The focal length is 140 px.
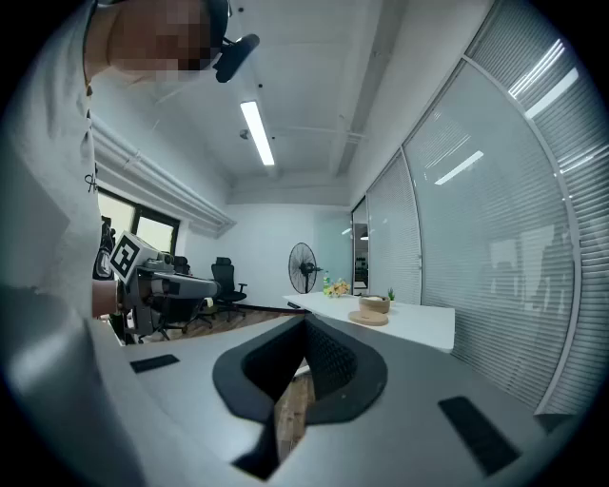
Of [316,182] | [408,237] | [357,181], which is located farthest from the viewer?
[316,182]

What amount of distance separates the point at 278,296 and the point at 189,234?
219.2 cm

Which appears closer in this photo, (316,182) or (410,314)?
(410,314)

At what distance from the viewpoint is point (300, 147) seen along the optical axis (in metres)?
2.673

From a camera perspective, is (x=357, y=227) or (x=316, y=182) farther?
(x=316, y=182)

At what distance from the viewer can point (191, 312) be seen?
0.712 ft

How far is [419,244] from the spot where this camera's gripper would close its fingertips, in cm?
140.5

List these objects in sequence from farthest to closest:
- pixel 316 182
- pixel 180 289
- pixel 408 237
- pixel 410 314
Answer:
pixel 316 182 → pixel 408 237 → pixel 410 314 → pixel 180 289

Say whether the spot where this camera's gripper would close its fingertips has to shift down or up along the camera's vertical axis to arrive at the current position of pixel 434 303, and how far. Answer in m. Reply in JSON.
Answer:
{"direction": "down", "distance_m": 0.402}

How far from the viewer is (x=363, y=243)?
2.706m

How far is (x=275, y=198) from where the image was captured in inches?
131.15

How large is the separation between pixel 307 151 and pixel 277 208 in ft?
4.758

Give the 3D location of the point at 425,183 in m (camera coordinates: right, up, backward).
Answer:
(1.036, 0.537, -0.975)

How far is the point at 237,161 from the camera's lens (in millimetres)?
2838

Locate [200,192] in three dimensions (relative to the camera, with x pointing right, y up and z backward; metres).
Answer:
(-2.070, 1.029, -2.356)

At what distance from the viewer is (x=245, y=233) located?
3.199 meters

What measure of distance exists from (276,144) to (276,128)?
383mm

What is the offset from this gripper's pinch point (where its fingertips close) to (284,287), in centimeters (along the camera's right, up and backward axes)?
(-44.4, -86.2, -288.6)

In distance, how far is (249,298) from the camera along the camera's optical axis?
2982 millimetres

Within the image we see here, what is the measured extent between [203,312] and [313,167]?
394.5 cm

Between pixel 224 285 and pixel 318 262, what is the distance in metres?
2.005

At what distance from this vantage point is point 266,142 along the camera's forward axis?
5.941 feet

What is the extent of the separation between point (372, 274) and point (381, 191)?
1.221 meters

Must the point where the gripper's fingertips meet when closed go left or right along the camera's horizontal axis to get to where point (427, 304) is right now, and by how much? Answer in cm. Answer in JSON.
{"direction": "right", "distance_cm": 99.6}

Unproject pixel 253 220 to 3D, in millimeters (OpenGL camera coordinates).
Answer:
(-1234, 586, -3247)

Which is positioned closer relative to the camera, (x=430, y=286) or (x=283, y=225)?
(x=430, y=286)

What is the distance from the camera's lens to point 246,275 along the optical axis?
3.050m
